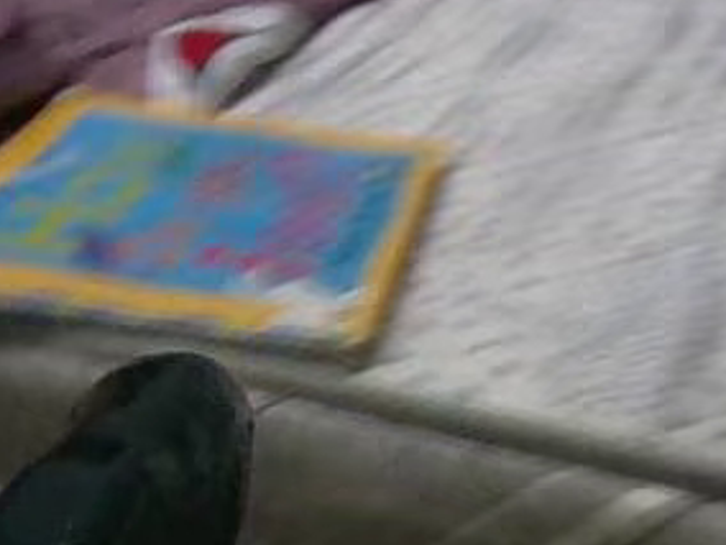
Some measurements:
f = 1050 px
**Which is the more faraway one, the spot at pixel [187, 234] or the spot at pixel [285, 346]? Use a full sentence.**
Out of the spot at pixel [187, 234] and the spot at pixel [285, 346], the one further from the camera is the spot at pixel [187, 234].

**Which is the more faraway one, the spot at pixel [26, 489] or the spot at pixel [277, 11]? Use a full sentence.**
Out of the spot at pixel [26, 489] and the spot at pixel [277, 11], the one further from the camera is the spot at pixel [277, 11].

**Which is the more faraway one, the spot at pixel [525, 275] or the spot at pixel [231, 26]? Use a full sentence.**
Out of the spot at pixel [525, 275] and the spot at pixel [231, 26], the one further from the camera is the spot at pixel [231, 26].

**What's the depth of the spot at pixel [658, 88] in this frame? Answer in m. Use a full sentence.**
The camera's distance to the spot at pixel [658, 88] comes out to 0.562 meters.

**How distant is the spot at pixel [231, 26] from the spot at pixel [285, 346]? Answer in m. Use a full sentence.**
The distance from the spot at pixel [285, 346] to the spot at pixel [231, 26] is 0.285 meters.

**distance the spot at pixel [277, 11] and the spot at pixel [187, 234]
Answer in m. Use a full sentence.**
As the crow flies, the spot at pixel [277, 11] to the spot at pixel [187, 234] is 0.238 meters.

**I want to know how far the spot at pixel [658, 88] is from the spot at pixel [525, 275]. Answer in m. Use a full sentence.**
A straight line from the spot at pixel [658, 88] to the spot at pixel [525, 275] would be 0.205 meters long.

